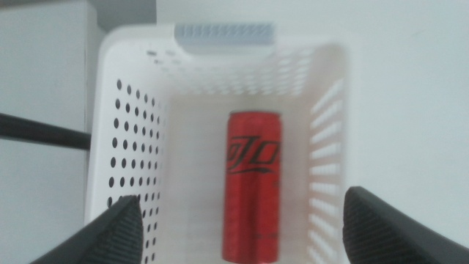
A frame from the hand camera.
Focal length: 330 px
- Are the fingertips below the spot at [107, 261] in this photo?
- No.
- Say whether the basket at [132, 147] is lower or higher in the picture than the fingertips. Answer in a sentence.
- In the picture, the basket at [132, 147] appears higher than the fingertips.
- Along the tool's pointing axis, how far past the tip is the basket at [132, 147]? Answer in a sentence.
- Only counting the approach direction, the basket at [132, 147] is forward of the fingertip plane by 6.6 in.
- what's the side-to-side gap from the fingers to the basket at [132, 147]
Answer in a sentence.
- Relative to the jaws, the side-to-side position of the basket at [132, 147] is 3.7 in left.
